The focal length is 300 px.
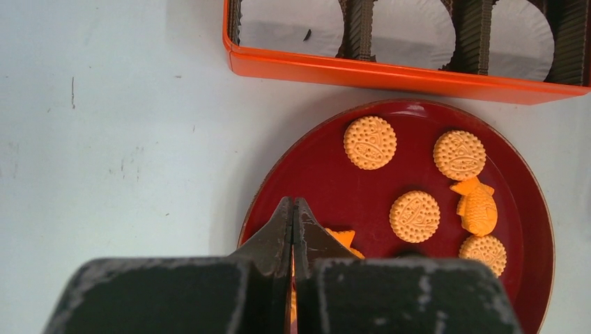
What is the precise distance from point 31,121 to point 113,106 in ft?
0.204

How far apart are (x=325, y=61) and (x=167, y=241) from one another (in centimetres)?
19.6

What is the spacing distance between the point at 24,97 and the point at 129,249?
0.147 meters

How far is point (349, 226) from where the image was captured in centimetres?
27.4

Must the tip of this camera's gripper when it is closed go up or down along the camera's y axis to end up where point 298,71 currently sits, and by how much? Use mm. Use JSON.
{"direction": "up", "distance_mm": 94}

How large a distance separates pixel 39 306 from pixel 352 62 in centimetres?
31.4

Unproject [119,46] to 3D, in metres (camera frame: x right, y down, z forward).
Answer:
(-0.147, -0.101, 0.245)

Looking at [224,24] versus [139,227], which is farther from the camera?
[139,227]

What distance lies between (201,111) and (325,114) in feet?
0.356

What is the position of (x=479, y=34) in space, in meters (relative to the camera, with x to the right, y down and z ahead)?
(0.152, -0.112, 0.247)

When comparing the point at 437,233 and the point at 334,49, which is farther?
the point at 437,233

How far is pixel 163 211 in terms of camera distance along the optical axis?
25.4 centimetres

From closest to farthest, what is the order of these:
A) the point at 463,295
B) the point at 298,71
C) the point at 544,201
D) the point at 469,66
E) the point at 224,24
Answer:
the point at 463,295
the point at 224,24
the point at 298,71
the point at 469,66
the point at 544,201

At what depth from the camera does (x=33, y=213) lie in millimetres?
239

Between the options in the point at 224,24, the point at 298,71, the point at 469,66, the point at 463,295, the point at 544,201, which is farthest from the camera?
the point at 544,201

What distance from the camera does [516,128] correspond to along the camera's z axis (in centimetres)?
30.4

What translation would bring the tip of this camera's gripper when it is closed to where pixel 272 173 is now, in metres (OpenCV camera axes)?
(-0.018, -0.014, 0.091)

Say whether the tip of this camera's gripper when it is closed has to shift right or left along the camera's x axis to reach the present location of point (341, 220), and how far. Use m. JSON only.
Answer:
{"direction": "right", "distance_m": 0.042}

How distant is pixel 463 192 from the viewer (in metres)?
0.284

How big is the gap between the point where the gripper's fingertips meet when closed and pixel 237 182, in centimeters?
12.4

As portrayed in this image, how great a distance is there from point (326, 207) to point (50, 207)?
0.750 feet

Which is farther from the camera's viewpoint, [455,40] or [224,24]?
[455,40]

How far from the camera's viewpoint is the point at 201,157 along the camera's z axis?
0.257m

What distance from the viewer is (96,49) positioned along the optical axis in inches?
9.56

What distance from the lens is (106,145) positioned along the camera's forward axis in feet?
0.806

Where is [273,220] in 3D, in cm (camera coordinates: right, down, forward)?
(-0.9, 1.9, 11.1)

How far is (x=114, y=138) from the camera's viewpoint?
0.808 ft
